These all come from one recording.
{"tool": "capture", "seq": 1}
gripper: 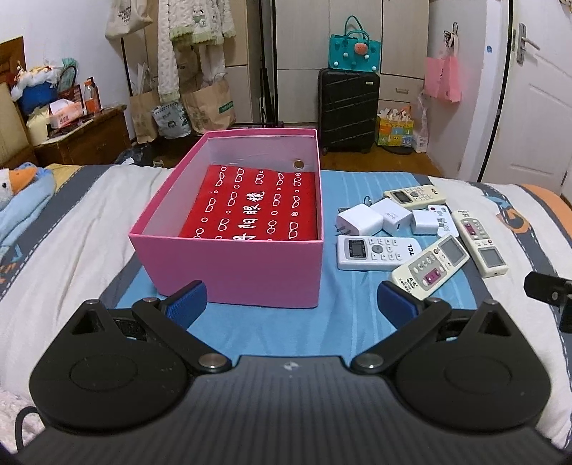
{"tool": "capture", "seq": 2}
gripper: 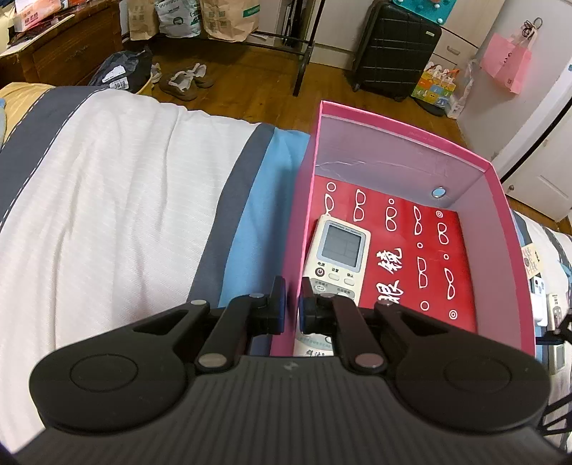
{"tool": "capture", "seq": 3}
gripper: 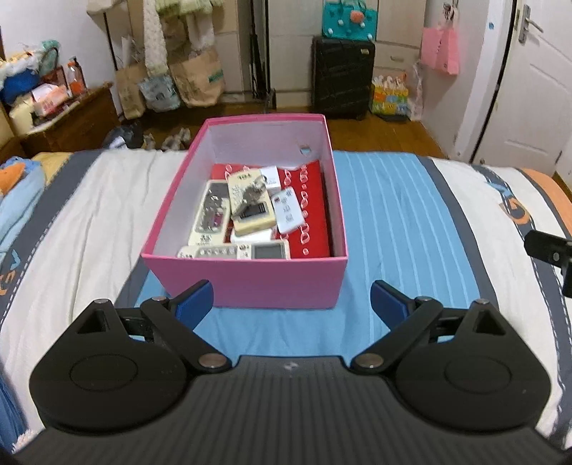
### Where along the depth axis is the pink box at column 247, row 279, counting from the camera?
10.3 inches

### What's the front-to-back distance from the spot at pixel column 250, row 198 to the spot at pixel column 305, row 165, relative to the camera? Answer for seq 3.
4.2 inches

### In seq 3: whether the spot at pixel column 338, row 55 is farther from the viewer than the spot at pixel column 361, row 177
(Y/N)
Y

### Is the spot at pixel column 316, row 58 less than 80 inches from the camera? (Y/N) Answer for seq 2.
Y

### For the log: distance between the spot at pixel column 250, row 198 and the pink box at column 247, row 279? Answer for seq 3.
5.6 inches

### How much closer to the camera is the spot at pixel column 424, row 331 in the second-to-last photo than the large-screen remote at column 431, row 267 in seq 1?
9.4 inches

